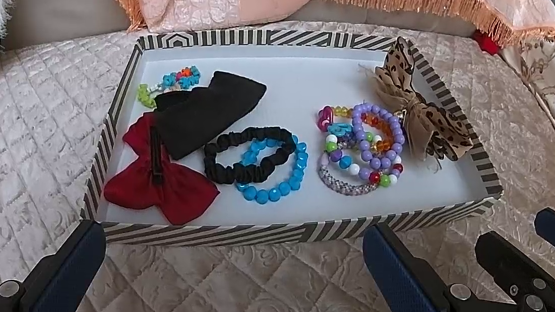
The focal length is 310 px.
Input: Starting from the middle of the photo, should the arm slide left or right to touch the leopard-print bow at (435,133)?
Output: Right.
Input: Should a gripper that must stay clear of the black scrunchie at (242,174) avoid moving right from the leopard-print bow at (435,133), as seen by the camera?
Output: No.
